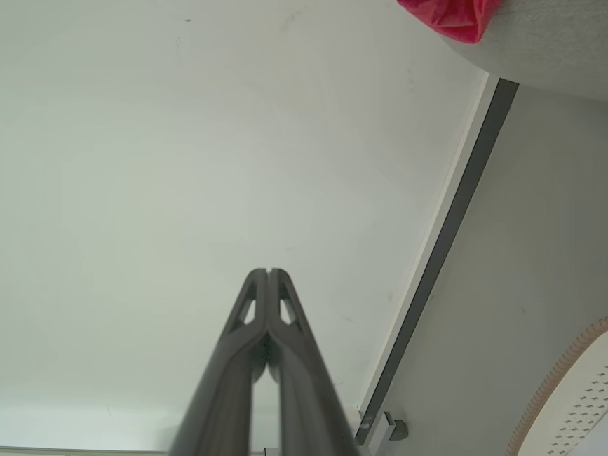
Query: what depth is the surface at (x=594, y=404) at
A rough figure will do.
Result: about 40 centimetres
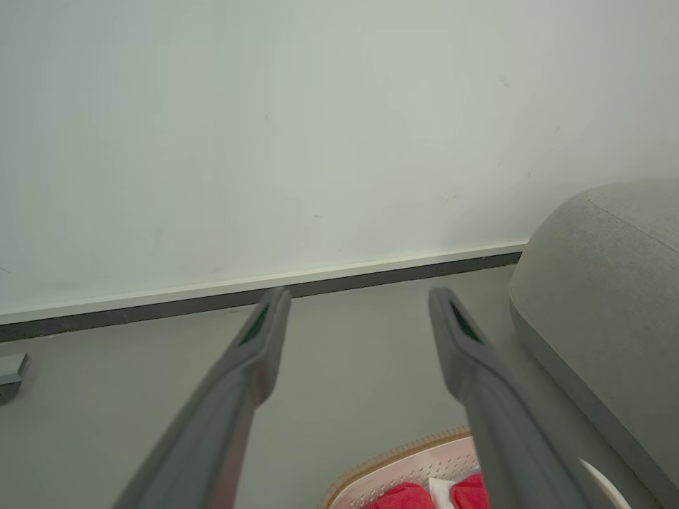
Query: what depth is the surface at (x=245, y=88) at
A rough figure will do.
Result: about 52 centimetres
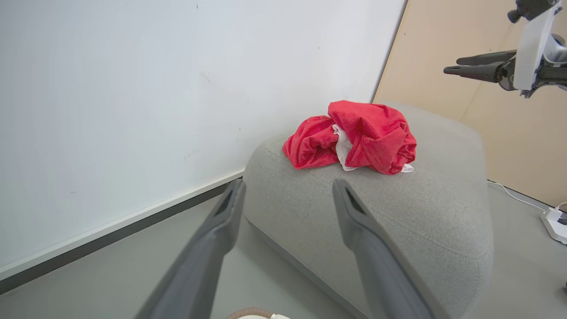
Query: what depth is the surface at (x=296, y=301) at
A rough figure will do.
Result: about 55 centimetres
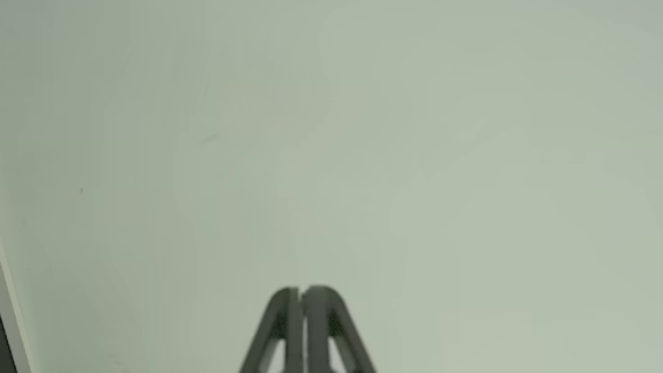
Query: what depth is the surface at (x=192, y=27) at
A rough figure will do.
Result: about 66 centimetres
